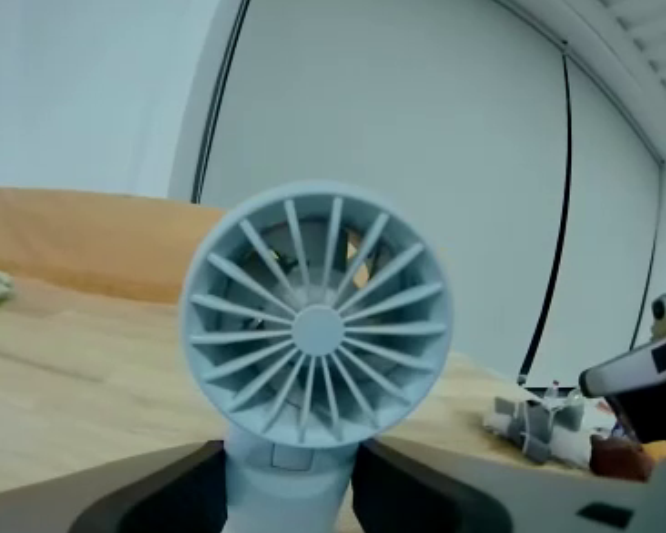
i need the depth for the spot at pixel (x=188, y=412)
In inches, please. Digits only.
9.2
Of the small pale-blue handheld fan at (x=315, y=326) and the spot at pixel (x=443, y=206), which sits deeper in the scene?
spot at pixel (x=443, y=206)
What's the camera's distance to the spot at pixel (x=483, y=377)? In inches, please. Digits only.
23.6
Between the spot at pixel (x=515, y=410) and the spot at pixel (x=131, y=282), which is nearer the lens?
spot at pixel (x=515, y=410)
How far away from the viewer does the spot at pixel (x=148, y=419) sit? In inches, please. Digits only.
7.9
Depth estimate for the spot at pixel (x=171, y=182), please. In inches, please. Digits only.
26.5
Let me check the distance from the small pale-blue handheld fan at (x=315, y=326) to the spot at pixel (x=148, y=419). In inches, please. Digits only.
10.0
